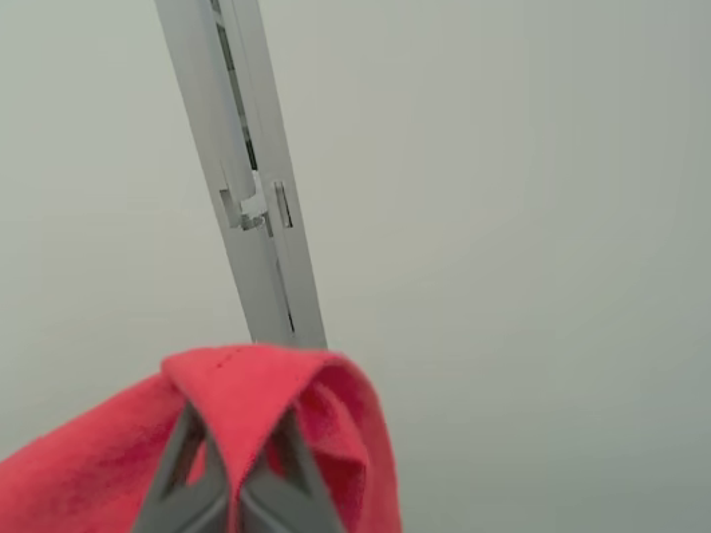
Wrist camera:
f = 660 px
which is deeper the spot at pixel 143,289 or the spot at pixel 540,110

the spot at pixel 143,289

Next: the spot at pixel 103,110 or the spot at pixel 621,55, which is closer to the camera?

the spot at pixel 621,55

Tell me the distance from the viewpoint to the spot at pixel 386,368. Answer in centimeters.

approx. 61.5 centimeters

